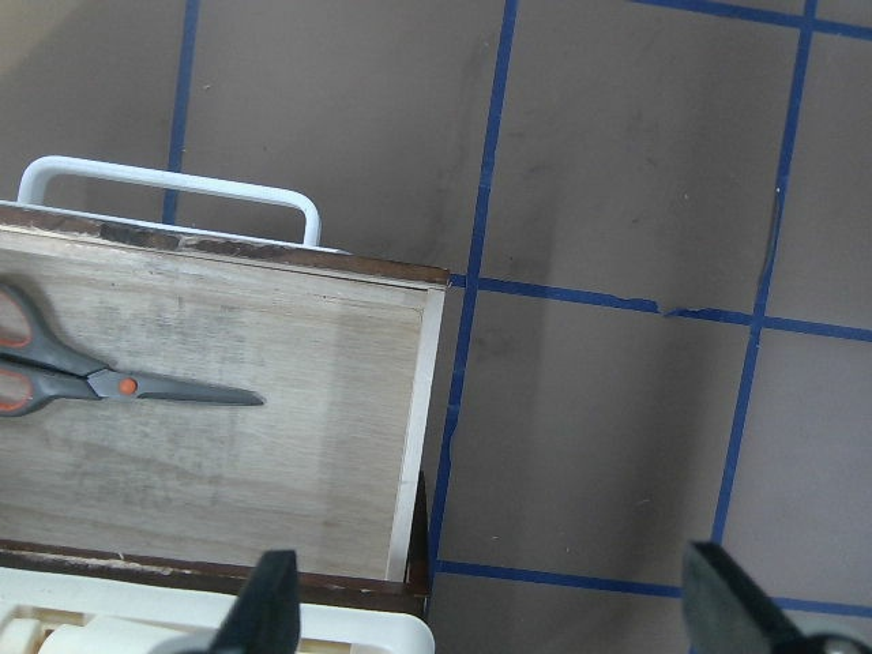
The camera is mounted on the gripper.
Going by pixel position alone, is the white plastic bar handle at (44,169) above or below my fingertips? above
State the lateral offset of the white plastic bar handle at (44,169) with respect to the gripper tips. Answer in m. 0.232 m left
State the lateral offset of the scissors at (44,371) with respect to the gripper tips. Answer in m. 0.249 m left
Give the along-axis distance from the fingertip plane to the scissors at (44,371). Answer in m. ~0.216 m
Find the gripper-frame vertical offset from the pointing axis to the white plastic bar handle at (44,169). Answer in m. 0.126 m up
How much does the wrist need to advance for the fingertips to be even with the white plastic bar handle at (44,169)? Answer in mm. ~200 mm
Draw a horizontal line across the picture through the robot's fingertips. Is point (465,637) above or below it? below
